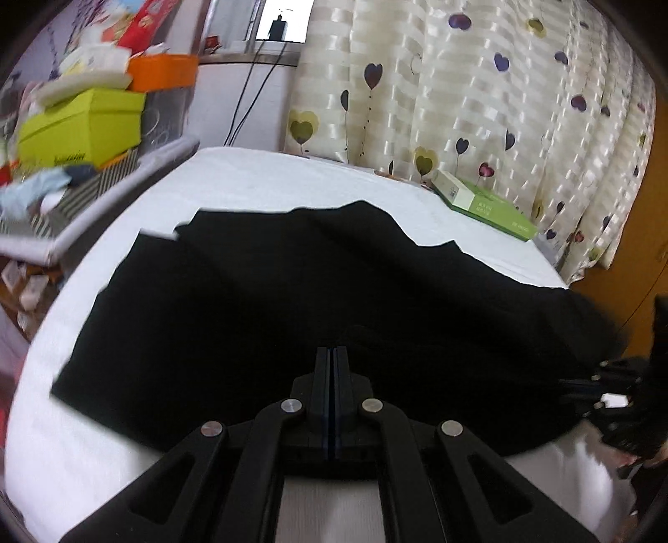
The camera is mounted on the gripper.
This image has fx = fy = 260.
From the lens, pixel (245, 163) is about 13.9 inches away.
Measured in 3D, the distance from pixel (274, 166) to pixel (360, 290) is 11.1 inches.
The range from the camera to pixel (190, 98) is 17.1 inches.
